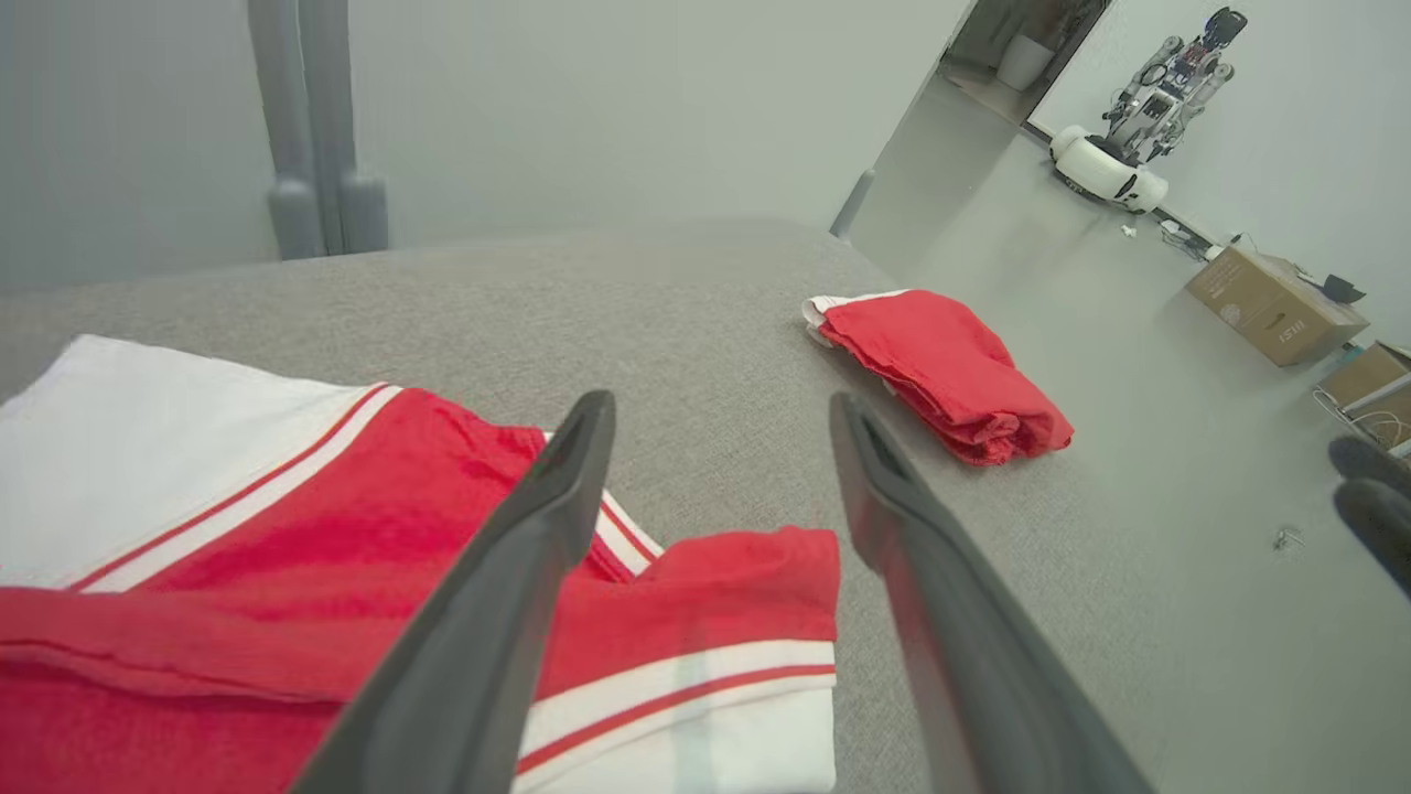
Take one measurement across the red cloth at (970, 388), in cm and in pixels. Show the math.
Actual size ≈ 15.3 cm
Edges: (871, 299), (1042, 453)
Size in pixels = √((1042 − 871)² + (453 − 299)²) = 230 px
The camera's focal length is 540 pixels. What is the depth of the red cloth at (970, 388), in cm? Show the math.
Distance from the camera = focal length × actual size / size in pixels = 540 × 15.3 / 230 = 35.9 cm
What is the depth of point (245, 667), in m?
0.14
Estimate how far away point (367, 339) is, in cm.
24.7
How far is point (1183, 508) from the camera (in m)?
1.11
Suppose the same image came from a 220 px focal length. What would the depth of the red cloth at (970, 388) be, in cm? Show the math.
Distance from the camera = focal length × actual size / size in pixels = 220 × 15.3 / 230 = 14.6 cm
